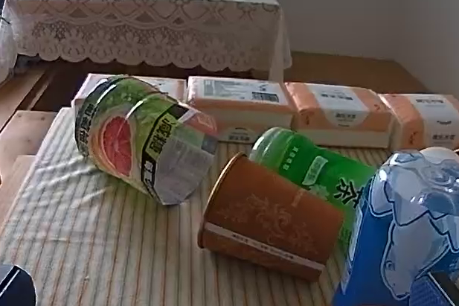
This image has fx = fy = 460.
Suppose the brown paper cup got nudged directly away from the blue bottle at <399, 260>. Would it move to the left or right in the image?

Left

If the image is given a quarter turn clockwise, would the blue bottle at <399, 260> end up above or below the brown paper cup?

Below

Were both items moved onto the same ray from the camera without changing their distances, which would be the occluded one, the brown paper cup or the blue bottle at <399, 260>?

The brown paper cup

